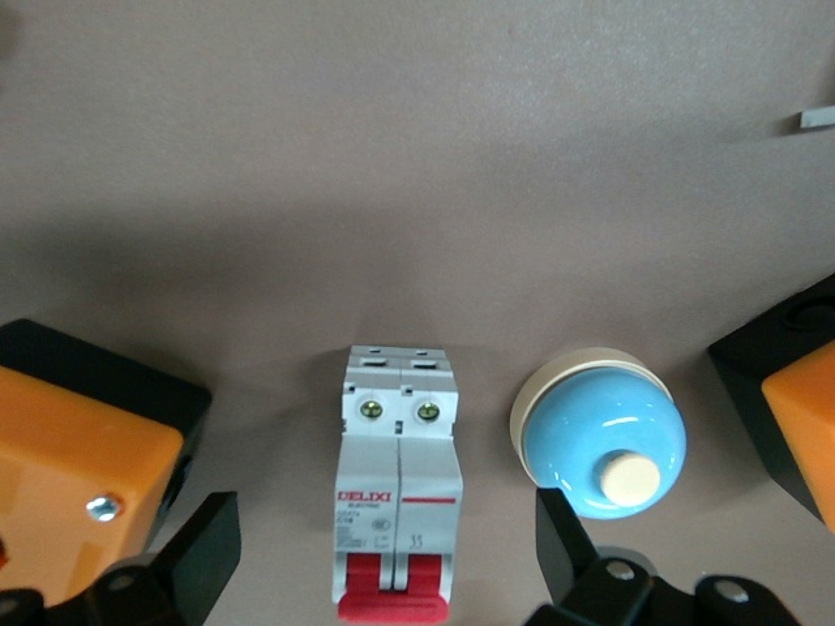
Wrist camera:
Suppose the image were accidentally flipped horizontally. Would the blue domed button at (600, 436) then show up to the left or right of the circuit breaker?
left
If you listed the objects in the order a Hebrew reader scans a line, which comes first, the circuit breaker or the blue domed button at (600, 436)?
the blue domed button
